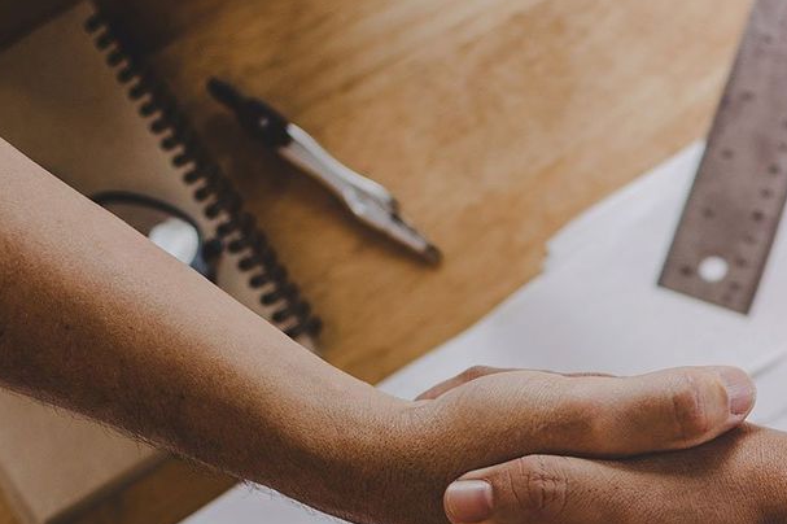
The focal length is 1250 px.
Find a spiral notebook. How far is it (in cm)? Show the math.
Position in the image: (101, 153)
Endpoints: (77, 509), (95, 5)
Size in the image = sqrt((95 - 77)^2 + (509 - 5)^2) = 504 px
True size ≈ 20.0 cm
Distance = focal length * true size / size in the image = 1250 * 20.0 / 504 = 49.6 cm
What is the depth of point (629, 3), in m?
0.520
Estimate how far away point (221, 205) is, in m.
0.502
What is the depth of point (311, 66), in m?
0.520
